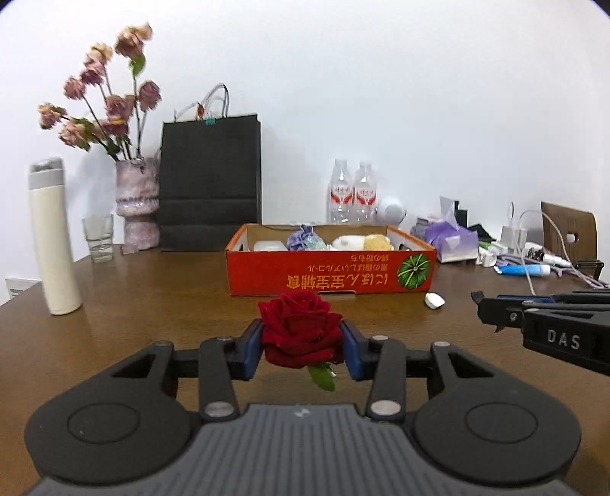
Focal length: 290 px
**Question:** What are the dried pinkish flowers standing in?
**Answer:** In a vase

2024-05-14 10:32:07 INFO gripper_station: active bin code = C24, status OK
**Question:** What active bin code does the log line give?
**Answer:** The active bin code is C24.

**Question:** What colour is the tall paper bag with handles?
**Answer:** Black

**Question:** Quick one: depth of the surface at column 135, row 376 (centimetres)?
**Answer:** about 7.7 cm

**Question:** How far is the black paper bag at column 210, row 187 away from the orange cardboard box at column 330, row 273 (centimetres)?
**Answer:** about 38.2 cm

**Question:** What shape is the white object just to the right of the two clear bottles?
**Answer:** Round

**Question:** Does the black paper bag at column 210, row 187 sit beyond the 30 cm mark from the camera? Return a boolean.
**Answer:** true

